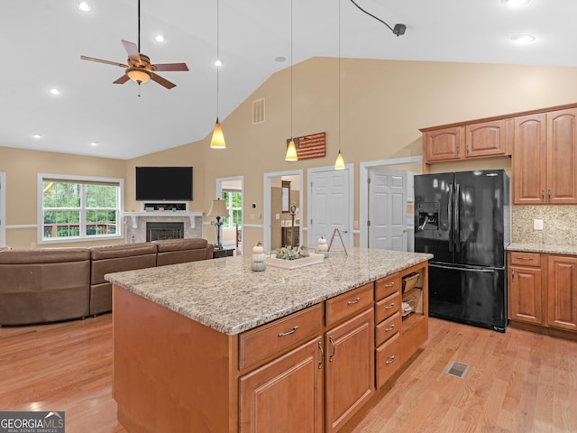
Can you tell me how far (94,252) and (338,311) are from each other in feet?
10.7

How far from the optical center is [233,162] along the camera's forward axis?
743 cm

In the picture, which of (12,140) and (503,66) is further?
(12,140)

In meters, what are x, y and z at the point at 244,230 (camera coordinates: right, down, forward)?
(-0.96, 0.31, 7.20)

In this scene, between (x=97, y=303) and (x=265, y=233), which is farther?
(x=265, y=233)

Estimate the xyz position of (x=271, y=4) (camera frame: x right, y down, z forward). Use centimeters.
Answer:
(-18, -231, 358)

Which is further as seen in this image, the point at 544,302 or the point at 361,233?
the point at 361,233

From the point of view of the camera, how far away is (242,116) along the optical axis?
23.6ft

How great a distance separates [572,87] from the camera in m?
3.54

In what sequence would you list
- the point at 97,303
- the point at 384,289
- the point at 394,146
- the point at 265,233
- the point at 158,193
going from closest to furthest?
1. the point at 384,289
2. the point at 97,303
3. the point at 394,146
4. the point at 265,233
5. the point at 158,193

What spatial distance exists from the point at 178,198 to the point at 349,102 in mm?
4885

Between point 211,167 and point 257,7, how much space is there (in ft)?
15.5

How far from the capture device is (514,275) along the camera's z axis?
138 inches

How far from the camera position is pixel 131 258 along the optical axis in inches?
160

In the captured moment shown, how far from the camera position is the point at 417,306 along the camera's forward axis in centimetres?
302

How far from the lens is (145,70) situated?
2.97 metres

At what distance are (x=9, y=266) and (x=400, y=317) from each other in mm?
4006

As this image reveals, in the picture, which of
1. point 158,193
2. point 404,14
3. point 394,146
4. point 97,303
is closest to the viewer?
point 404,14

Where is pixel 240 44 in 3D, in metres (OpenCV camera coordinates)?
(-0.74, -2.63, 5.00)

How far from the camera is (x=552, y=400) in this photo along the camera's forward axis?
2293 millimetres

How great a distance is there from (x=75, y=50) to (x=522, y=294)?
21.1 feet

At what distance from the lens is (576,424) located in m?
2.04

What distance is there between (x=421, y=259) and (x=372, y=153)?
2.66m
